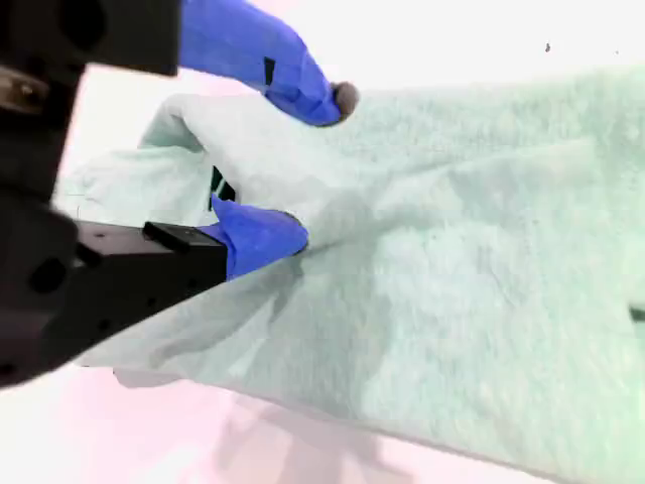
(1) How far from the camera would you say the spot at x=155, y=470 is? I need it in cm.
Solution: 20.7 cm.
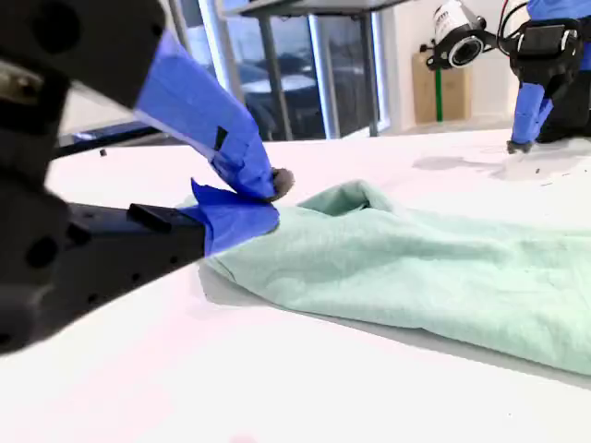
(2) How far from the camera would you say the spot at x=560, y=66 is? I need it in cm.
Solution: 34.7 cm.
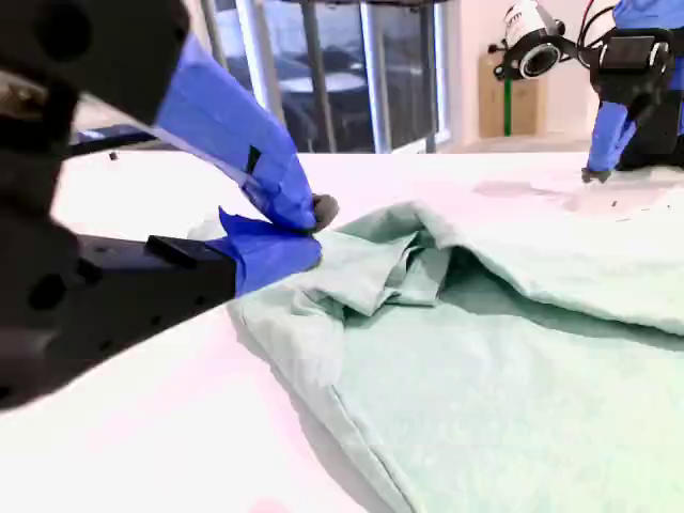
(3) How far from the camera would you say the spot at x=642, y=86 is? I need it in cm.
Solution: 34.9 cm.
